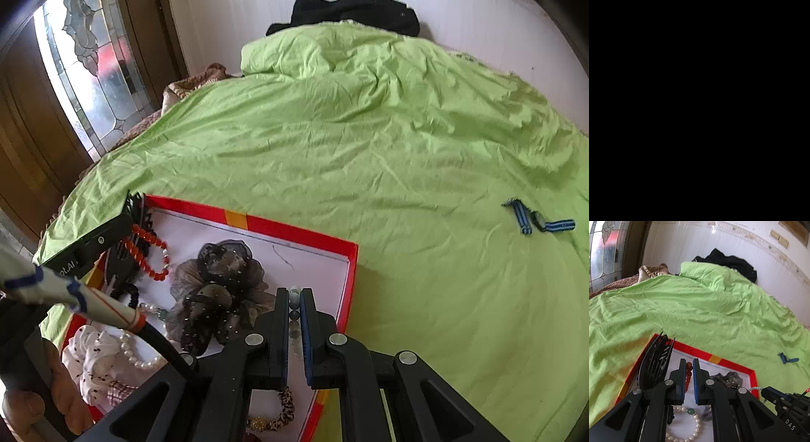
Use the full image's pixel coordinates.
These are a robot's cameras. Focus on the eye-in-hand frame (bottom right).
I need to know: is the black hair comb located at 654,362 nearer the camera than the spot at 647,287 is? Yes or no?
yes
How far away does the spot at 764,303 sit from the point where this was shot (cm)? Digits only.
46.7
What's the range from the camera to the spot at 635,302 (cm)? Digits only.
27.5
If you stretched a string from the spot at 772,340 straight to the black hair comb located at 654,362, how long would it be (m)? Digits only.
0.536
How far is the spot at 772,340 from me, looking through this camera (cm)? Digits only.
44.2
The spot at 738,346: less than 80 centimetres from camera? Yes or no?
yes
